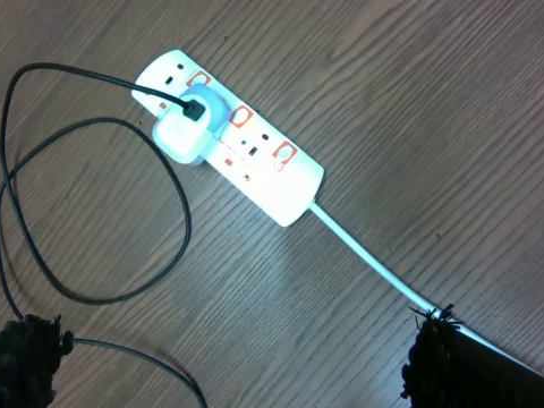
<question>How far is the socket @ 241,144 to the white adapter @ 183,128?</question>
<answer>0.058 m</answer>
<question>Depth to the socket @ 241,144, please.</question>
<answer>0.341 m</answer>
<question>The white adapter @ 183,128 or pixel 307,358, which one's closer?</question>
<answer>the white adapter @ 183,128</answer>
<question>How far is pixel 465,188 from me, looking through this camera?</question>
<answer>0.349 m</answer>
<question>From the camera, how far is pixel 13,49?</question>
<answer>0.392 m</answer>
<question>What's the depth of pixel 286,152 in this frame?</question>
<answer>0.339 m</answer>
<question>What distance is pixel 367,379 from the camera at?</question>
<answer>0.357 m</answer>
